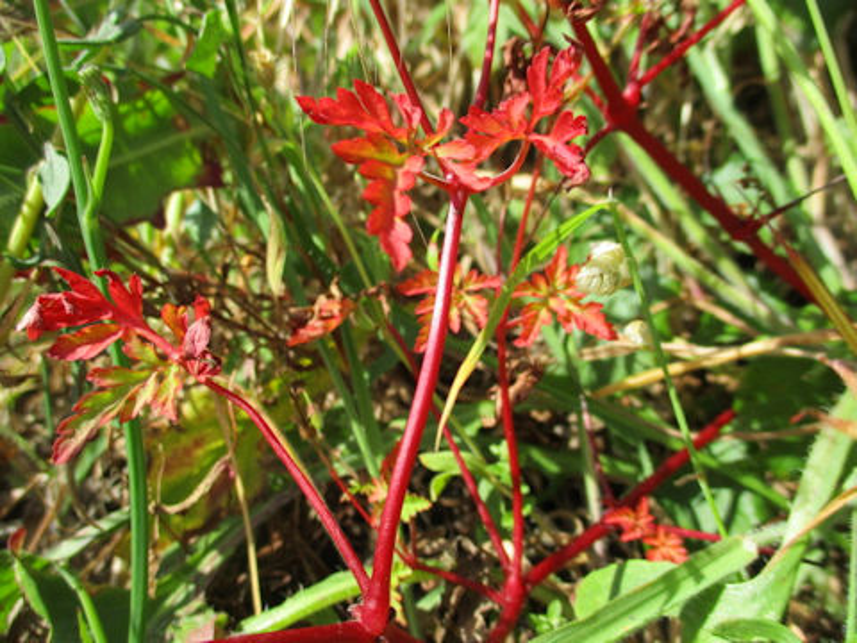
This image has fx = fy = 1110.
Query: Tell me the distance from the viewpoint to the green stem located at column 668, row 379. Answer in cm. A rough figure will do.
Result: approximately 20 cm
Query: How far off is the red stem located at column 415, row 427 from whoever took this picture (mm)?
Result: approximately 180 mm
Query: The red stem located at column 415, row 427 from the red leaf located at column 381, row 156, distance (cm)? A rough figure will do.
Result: approximately 4 cm
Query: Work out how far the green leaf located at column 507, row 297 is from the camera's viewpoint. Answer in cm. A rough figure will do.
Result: approximately 19 cm
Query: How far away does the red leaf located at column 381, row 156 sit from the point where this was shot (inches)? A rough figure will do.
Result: approximately 7 in
